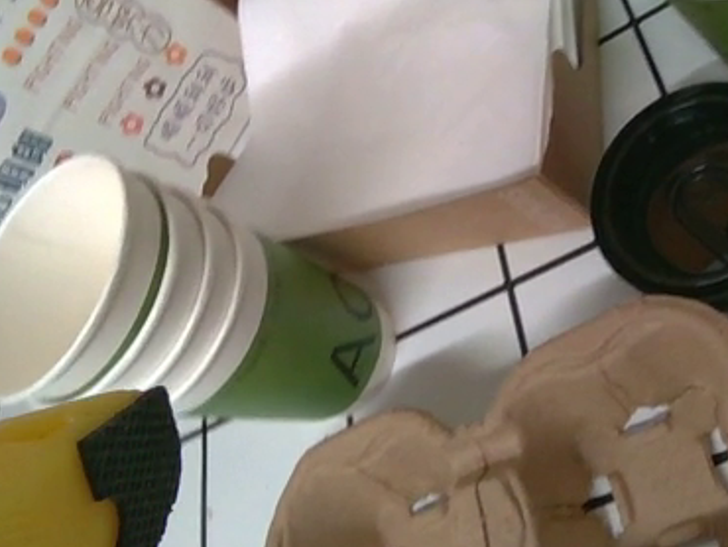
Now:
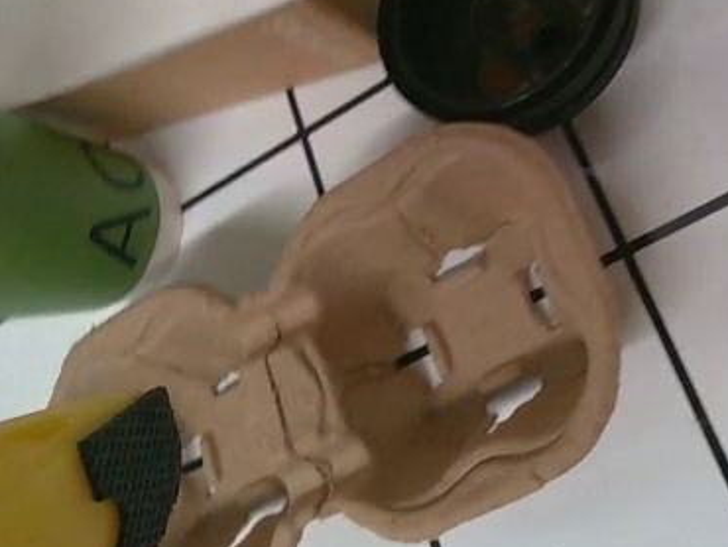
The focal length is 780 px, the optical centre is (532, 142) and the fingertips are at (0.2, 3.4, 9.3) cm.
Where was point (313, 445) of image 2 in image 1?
out of view
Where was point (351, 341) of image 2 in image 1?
[548, 480]
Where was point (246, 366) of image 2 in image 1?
[457, 491]
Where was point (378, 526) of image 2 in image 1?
out of view
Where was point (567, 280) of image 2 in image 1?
out of view
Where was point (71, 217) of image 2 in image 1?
[320, 339]
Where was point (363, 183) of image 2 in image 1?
[574, 339]
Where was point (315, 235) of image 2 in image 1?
[528, 379]
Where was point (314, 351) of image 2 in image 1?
[519, 485]
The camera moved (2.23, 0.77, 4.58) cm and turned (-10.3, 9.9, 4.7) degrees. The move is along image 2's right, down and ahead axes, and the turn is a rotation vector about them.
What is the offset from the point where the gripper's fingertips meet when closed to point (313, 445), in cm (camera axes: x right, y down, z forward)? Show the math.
In image 1: out of view, so can't triangulate
Depth: about 23.1 cm
Right of the camera = (x - centre x) * depth / focal length = (313 - 532) * 23.1 / 780 = -6.5 cm
Down from the camera = (y - centre y) * depth / focal length = (445 - 142) * 23.1 / 780 = 9.0 cm
From the fingertips = (right, down, depth) - fingertips = (-6.5, 9.0, 23.1) - (0.2, 3.4, 9.3) = (-6.7, 5.6, 13.8) cm
Between the fingers? no
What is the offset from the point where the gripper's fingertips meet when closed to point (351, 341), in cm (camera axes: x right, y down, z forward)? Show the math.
In image 1: (548, 480)
Lens distortion: small
With the camera's turn undone = (548, 480) rotated by (10.3, -9.9, -4.7) degrees = (436, 329)
Shift in x = 436 - 351 = 85 px
Pixels from centre = 436 - 532 = -96 px
Depth = (focal length * move right - pixels from centre * move ahead) / shift = (780 * 2.23 - (-96) * 4.58) / 85 = (1739.4 - (-439.68)) / 85 = 2179.08 / 85 = 25.6 cm
Right of the camera = (x - centre x) * depth / focal length = (351 - 532) * 25.6 / 780 = -5.9 cm
Down from the camera = (y - centre y) * depth / focal length = (341 - 142) * 25.6 / 780 = 6.5 cm
From the fingertips = (right, down, depth) - fingertips = (-5.9, 6.5, 25.6) - (0.2, 3.4, 9.3) = (-6.1, 3.1, 16.3) cm
Between the fingers? no
